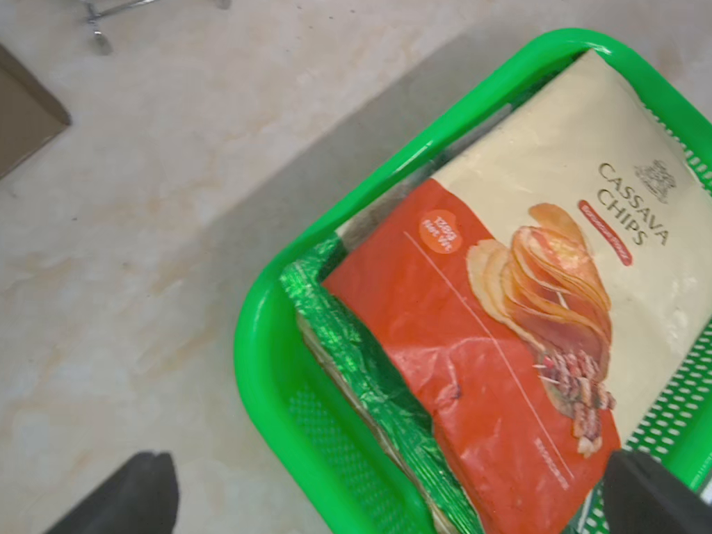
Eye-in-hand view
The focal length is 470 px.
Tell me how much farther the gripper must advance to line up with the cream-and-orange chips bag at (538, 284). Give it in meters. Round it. That'd be 0.17 m.
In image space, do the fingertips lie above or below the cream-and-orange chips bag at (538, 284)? In the frame, the fingertips are below the cream-and-orange chips bag at (538, 284).
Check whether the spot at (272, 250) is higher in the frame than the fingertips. Yes.
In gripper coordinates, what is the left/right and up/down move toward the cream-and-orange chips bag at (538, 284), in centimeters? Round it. Shift 10 cm right and 9 cm down.
